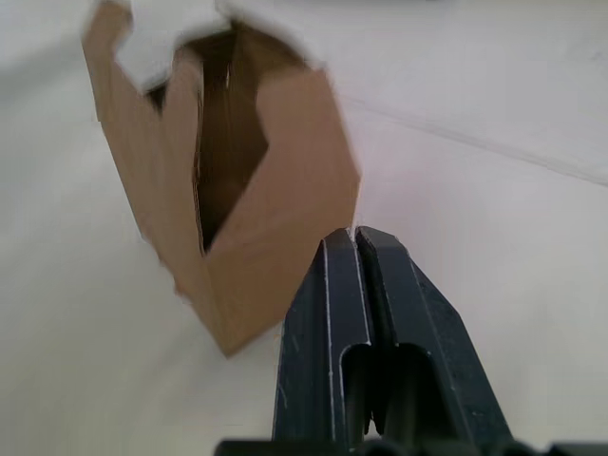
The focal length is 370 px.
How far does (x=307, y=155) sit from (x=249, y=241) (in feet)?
0.107

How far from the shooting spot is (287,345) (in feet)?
0.199

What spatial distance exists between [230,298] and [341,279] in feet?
0.231

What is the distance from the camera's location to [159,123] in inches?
4.44

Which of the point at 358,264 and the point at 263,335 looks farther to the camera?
the point at 263,335

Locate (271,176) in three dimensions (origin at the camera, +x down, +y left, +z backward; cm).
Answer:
(-1.4, 1.0, -11.3)

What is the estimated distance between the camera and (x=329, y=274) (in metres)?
0.070

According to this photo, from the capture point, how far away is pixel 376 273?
7.1 centimetres

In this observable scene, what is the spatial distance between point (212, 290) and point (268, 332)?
4.7cm

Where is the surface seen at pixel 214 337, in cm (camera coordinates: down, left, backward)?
(4.8, 3.8, -15.8)

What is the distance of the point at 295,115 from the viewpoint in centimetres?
11.5

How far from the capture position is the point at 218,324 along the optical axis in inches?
5.61

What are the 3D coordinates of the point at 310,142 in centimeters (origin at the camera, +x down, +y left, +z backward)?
(-2.6, -0.2, -11.8)

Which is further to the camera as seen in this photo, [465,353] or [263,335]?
[263,335]

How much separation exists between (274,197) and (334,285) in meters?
0.053

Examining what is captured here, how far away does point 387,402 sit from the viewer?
63 millimetres

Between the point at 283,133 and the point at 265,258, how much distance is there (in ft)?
0.132

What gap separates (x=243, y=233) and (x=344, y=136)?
0.047 m

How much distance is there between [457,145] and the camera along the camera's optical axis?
0.246 metres

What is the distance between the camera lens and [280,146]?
11.3 centimetres
